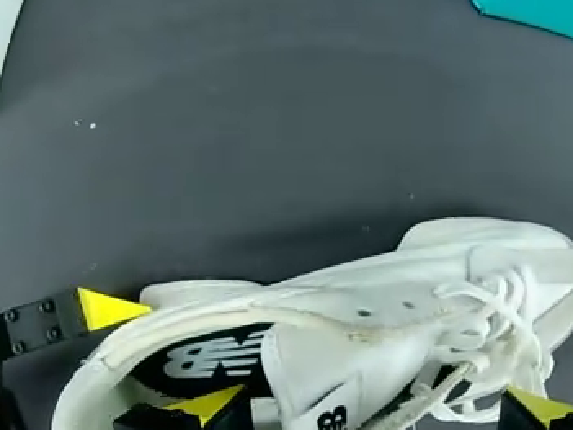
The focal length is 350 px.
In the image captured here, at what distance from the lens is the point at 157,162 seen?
0.203m

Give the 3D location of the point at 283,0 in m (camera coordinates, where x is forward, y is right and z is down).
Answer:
(0.216, -0.013, -0.154)

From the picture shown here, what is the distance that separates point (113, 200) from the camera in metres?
0.200

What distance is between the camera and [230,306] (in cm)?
11.1

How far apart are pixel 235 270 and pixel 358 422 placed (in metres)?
0.115

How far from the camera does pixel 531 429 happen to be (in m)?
0.062

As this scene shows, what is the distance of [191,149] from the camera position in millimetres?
204

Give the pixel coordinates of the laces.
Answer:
[498,318]

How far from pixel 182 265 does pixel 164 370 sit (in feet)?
0.209

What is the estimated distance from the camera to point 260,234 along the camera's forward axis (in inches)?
7.85

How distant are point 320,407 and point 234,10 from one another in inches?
9.55

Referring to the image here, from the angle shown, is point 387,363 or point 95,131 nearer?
point 387,363

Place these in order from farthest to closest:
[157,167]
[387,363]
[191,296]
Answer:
[157,167], [191,296], [387,363]

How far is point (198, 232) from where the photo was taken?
0.199 m

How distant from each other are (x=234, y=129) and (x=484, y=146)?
165 millimetres

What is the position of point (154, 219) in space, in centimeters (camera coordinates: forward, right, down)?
(19.9, -8.1, 0.0)

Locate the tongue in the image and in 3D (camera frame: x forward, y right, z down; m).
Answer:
(328, 378), at (0.097, 0.011, 0.050)

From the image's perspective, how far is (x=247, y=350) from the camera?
5.96 inches

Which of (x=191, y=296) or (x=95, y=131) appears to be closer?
(x=191, y=296)
